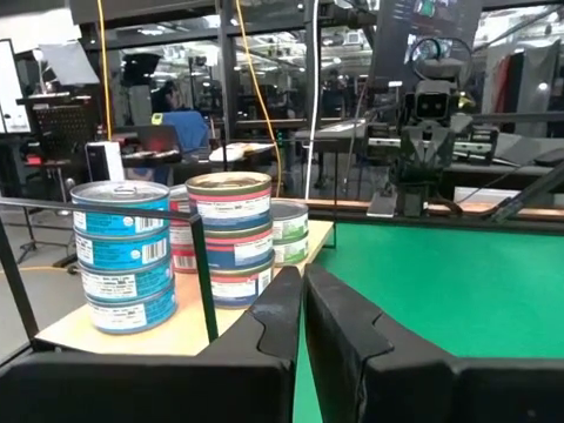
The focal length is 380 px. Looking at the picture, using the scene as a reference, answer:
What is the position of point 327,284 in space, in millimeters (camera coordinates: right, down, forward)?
(11, 17, 90)

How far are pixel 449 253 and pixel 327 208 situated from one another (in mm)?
295

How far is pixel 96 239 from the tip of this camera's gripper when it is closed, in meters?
0.26

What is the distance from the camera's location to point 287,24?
3040 mm

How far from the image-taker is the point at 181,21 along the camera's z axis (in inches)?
130.21

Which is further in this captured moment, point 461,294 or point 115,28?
point 115,28

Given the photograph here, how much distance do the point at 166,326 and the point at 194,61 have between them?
11.052 ft

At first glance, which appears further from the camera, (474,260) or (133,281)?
(474,260)

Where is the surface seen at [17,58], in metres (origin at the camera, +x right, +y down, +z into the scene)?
(-2.448, -1.416, 3.397)

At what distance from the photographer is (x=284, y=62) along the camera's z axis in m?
3.24

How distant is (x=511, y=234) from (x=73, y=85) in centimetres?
355.8

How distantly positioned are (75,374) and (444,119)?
2.000ft

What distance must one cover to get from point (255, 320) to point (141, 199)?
288 millimetres

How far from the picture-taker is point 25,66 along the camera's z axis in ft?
11.33

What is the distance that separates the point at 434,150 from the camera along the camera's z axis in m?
0.53

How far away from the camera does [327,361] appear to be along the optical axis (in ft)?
0.26

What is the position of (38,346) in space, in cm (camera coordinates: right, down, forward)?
(-23.0, 12.7, 34.5)

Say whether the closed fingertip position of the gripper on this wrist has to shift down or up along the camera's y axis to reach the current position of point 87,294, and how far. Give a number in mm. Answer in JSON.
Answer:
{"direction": "down", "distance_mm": 56}

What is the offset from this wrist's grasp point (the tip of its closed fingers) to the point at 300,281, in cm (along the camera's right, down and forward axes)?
(-0.2, -0.3, -1.7)

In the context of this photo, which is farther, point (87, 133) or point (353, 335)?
point (87, 133)

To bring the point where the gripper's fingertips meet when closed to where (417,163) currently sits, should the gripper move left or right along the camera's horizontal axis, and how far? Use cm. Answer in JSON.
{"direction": "right", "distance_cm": 18.0}

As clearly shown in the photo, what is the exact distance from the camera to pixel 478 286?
0.50m

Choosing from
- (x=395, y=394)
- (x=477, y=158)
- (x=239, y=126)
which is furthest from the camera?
(x=239, y=126)

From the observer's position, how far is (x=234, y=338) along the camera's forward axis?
0.208 ft

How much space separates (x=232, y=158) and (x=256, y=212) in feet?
5.64

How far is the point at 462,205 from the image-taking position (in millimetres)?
818

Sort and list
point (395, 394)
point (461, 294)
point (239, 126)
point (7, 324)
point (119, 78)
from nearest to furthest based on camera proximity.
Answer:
point (395, 394)
point (461, 294)
point (7, 324)
point (239, 126)
point (119, 78)
